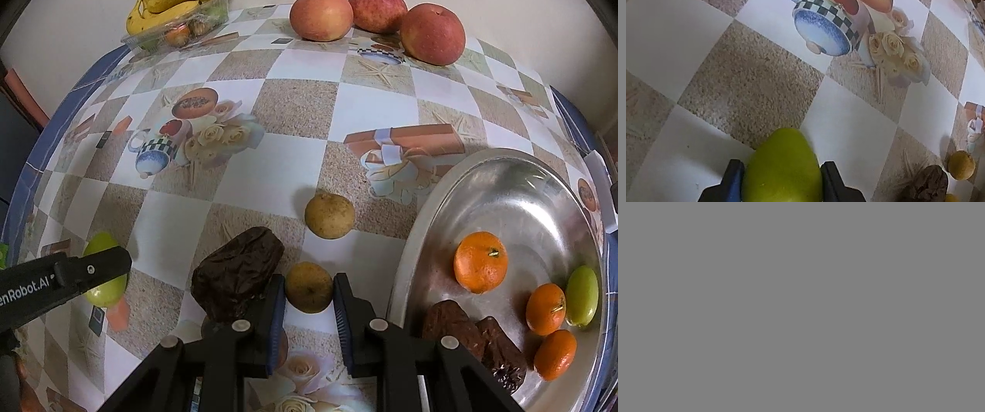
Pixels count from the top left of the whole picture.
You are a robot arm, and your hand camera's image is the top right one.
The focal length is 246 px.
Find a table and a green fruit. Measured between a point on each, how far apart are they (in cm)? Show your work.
Table: pixel (703, 44), depth ≈ 13.3 cm
Green fruit: pixel (782, 187), depth ≈ 9.8 cm
Difference in the image plane ≈ 8.1 cm
Depth difference = 13.3 - 9.8 = 3.5 cm
Distance = √(difference in the image plane² + depth difference²) = √(8.1² + 3.5²) = 8.8 cm
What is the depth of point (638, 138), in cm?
11.3
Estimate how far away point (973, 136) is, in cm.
18.7
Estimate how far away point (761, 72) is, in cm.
13.9
